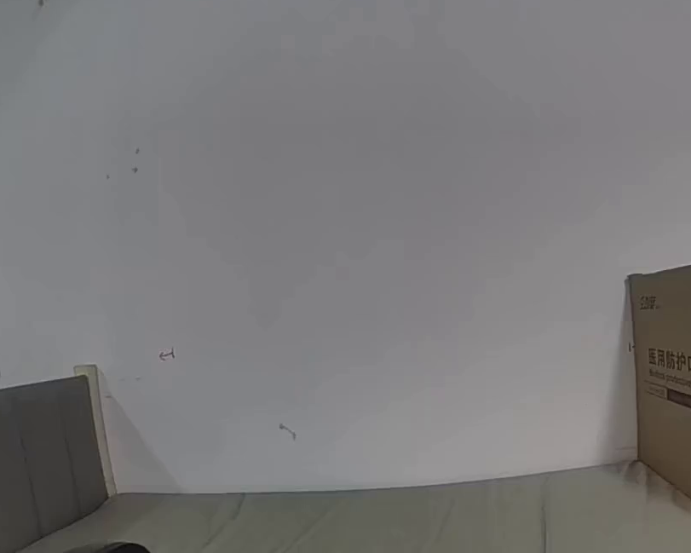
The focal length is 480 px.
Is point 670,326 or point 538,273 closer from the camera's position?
point 670,326

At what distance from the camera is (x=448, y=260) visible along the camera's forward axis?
3.917ft

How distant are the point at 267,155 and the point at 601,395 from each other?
1.095m

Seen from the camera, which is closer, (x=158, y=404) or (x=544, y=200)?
(x=544, y=200)

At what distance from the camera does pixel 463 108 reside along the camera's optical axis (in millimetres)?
1218

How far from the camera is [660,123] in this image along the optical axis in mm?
1121

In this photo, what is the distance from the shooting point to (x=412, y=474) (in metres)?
1.159

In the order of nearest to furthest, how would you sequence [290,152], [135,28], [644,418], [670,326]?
1. [670,326]
2. [644,418]
3. [290,152]
4. [135,28]

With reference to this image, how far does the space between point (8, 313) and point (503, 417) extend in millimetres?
1576

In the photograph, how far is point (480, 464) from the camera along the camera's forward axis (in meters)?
1.134

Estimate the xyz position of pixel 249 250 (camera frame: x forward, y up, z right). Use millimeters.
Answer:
(1277, 69, -256)

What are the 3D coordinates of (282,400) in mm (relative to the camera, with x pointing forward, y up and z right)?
(1231, -317, -169)

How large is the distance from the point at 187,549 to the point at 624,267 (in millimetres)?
1240

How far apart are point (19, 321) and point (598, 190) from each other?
1.795m

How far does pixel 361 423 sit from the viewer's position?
3.913 ft

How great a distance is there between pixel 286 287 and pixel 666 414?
984 millimetres

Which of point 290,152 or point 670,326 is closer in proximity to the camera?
point 670,326

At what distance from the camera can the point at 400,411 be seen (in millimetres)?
1180

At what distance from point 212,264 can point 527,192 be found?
85.2cm

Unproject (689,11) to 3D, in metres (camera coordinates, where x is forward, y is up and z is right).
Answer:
(1.125, 0.887, 1.036)

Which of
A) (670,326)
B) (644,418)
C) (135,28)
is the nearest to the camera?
(670,326)

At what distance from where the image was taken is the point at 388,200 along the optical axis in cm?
122.9

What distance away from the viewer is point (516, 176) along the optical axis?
3.876ft
